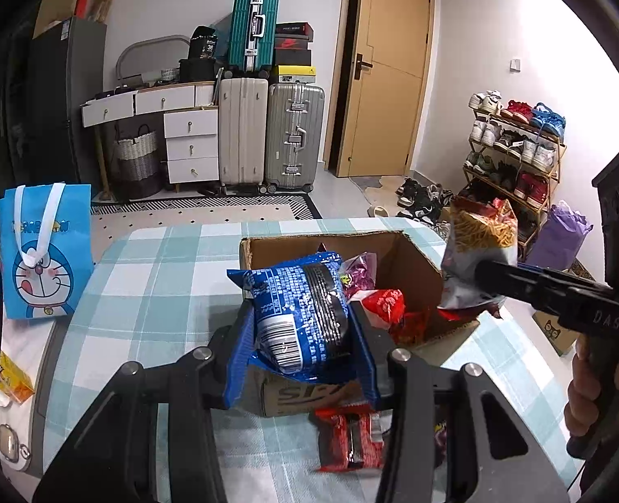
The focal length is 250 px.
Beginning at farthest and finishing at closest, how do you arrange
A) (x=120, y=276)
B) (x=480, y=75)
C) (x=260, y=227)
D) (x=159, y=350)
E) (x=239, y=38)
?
(x=480, y=75)
(x=239, y=38)
(x=260, y=227)
(x=120, y=276)
(x=159, y=350)

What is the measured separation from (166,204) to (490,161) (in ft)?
7.26

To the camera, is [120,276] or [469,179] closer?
[120,276]

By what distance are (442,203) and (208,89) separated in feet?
6.22

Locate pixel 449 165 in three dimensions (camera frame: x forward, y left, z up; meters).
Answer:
(1.978, -1.306, 0.781)

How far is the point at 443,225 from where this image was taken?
139.3 cm

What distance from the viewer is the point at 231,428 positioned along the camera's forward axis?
192 millimetres

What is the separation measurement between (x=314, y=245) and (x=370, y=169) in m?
2.18

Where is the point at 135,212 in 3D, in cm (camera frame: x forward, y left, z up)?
(129.1, 109.0, 23.3)

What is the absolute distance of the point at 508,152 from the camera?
107.8cm

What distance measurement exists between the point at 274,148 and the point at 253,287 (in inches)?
61.93

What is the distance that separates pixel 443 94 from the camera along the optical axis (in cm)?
180.0

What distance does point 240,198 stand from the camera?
5.188 feet

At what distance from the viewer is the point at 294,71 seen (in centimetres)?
133.8

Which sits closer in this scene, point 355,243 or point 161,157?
point 355,243

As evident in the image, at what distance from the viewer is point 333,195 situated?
181.0 cm

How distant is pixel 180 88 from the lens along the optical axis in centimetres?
111.3

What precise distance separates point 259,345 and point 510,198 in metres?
1.86

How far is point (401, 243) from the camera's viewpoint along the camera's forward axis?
311mm

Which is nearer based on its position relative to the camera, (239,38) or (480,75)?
(239,38)

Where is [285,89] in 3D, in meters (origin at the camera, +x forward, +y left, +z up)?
(1.306, 0.142, 0.990)

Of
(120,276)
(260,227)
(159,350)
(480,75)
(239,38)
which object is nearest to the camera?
(159,350)

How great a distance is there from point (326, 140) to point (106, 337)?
7.211 ft
